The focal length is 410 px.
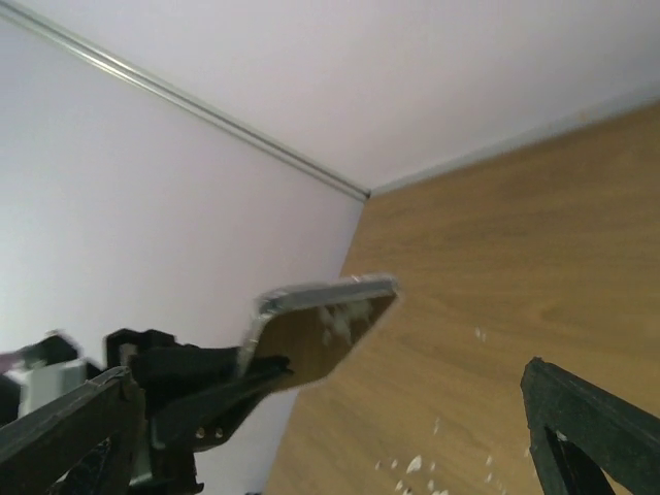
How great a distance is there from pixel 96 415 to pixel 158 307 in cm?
80.7

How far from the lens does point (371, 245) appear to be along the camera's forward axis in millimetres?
825

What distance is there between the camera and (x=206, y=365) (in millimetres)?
234

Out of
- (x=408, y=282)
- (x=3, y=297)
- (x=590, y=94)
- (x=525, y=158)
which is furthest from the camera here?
(x=3, y=297)

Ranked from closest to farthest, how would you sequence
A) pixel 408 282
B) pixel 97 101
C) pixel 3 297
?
pixel 408 282 → pixel 3 297 → pixel 97 101

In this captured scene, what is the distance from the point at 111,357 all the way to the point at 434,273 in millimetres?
456

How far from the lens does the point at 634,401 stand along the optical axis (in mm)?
308

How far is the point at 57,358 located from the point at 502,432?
1.271 feet

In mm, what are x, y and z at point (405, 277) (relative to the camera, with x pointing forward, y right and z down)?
(665, 122, 47)

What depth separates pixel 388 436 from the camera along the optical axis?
54.4 cm

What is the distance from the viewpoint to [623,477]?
0.207 feet

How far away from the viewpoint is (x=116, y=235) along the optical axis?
0.79 metres

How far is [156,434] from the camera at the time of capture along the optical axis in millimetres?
213

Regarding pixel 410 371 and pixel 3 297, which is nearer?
pixel 410 371

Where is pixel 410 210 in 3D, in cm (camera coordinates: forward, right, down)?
(73.7, 14.5, -7.0)

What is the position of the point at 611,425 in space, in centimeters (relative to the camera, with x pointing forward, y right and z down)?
(6.5, 4.5, 2.9)

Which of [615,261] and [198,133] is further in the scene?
[198,133]

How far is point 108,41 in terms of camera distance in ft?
2.44

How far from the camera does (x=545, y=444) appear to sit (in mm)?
83

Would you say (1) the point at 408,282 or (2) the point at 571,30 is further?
(1) the point at 408,282

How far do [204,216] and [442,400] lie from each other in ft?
1.99

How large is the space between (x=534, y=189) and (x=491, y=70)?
0.494 ft

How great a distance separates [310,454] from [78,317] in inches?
19.79
